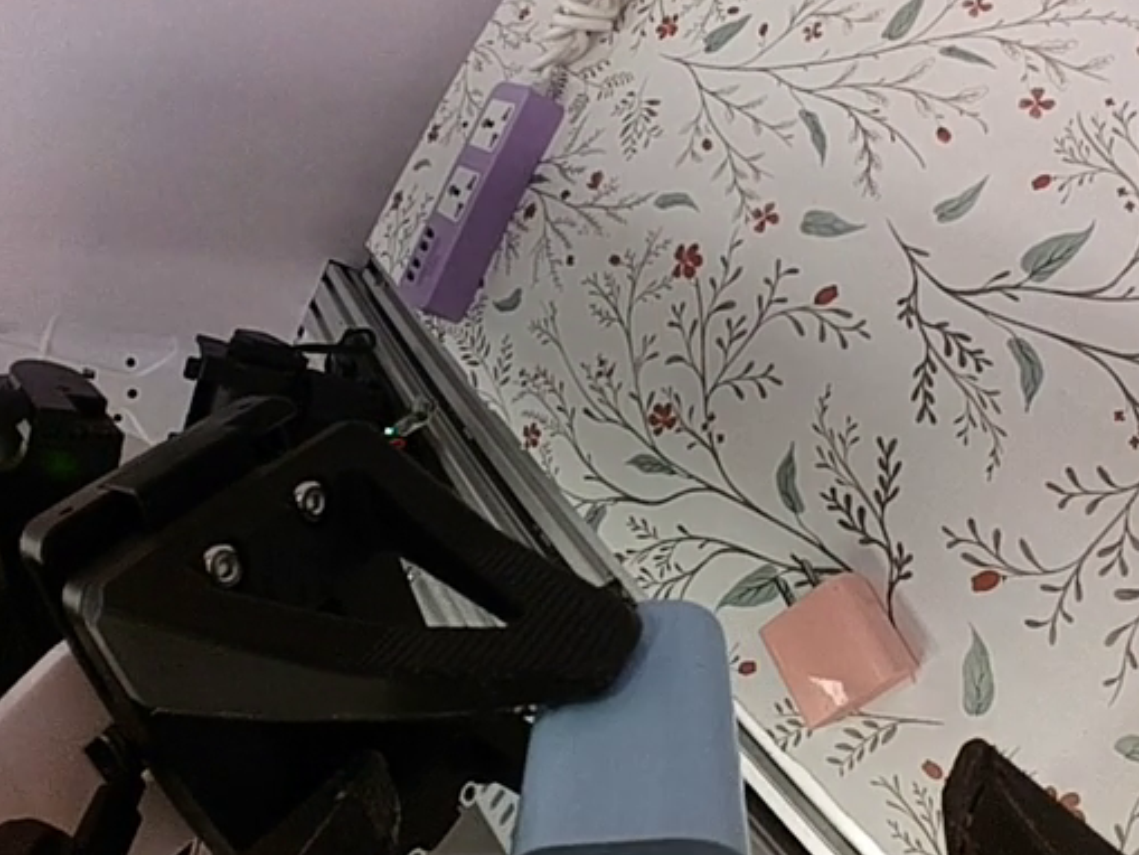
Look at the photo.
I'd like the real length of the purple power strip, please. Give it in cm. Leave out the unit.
16.0

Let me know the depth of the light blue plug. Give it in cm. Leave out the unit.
7.9

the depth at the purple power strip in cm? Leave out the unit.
45.6

